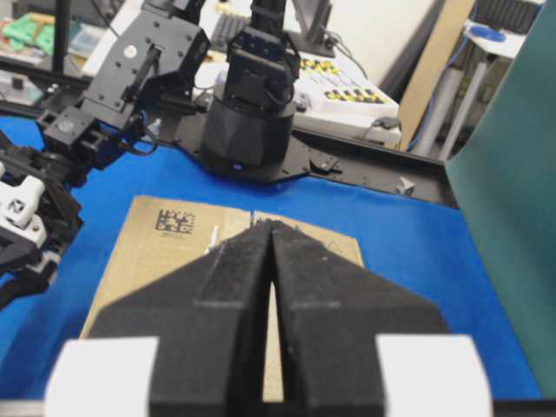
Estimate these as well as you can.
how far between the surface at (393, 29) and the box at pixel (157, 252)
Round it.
The surface at (393, 29) and the box at pixel (157, 252) are 273 cm apart.
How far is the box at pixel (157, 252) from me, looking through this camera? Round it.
The distance between the lens and the box at pixel (157, 252) is 43 cm.
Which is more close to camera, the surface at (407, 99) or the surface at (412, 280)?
Of the surface at (407, 99) and the surface at (412, 280), the one in front from the camera's view is the surface at (412, 280).
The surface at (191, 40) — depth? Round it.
The distance between the lens and the surface at (191, 40) is 47 cm.
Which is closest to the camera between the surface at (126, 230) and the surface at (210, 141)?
Of the surface at (126, 230) and the surface at (210, 141), the camera is closer to the surface at (126, 230).
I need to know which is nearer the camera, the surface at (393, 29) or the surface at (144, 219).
Between the surface at (393, 29) and the surface at (144, 219), the lens is nearest to the surface at (144, 219).
